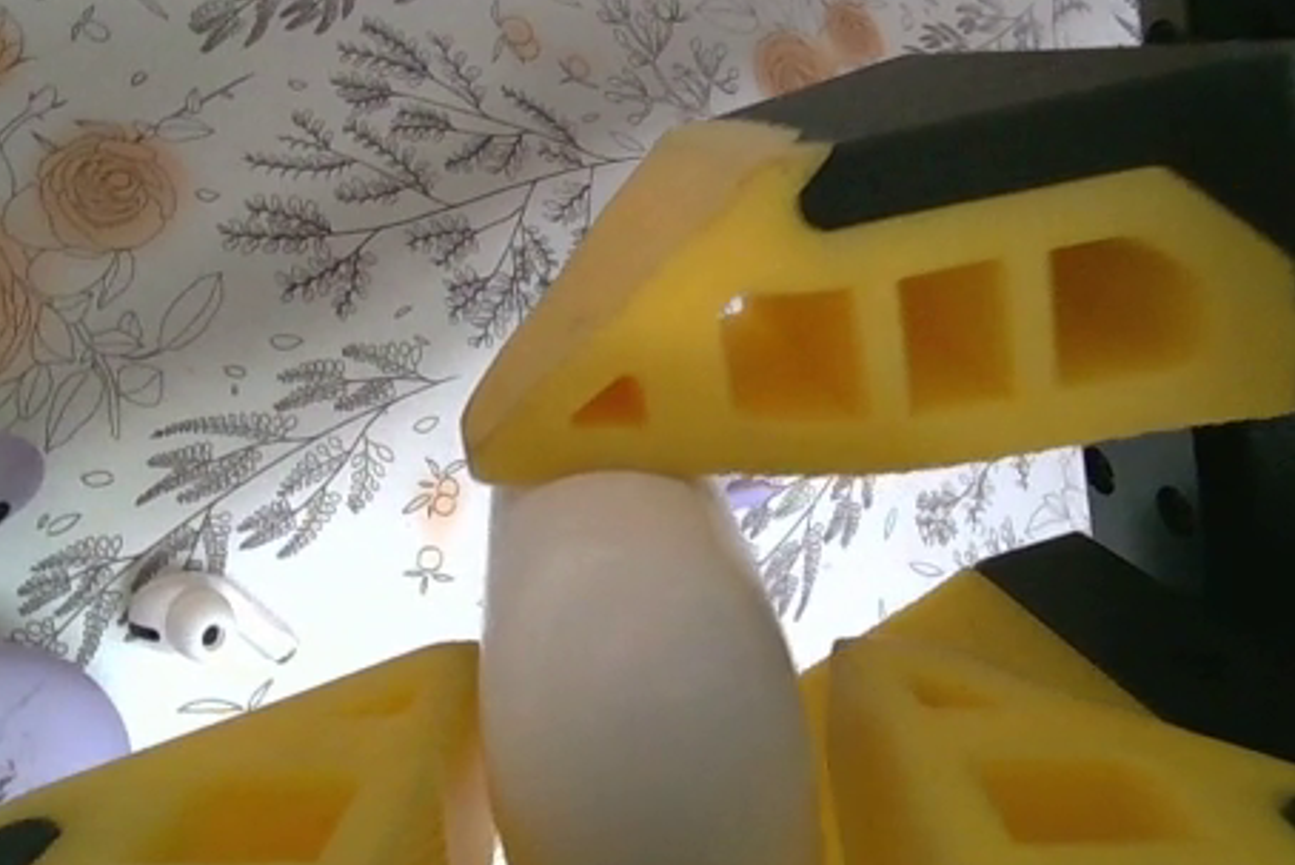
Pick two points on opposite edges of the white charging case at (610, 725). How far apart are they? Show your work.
Actual size ≈ 1.9 cm
Endpoints: (485, 735), (804, 712)
Size in the image = √((804 - 485)² + (735 - 712)²) = 320 px
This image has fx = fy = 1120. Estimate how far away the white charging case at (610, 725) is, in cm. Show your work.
Distance = focal length × actual size / size in the image = 1120 × 1.9 / 320 = 6.7 cm
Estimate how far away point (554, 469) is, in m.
0.09
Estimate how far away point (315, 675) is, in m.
0.23
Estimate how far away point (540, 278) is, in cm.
29.0
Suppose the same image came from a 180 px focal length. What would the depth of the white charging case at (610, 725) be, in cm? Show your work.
Distance = focal length × actual size / size in the image = 180 × 1.9 / 320 = 1.1 cm
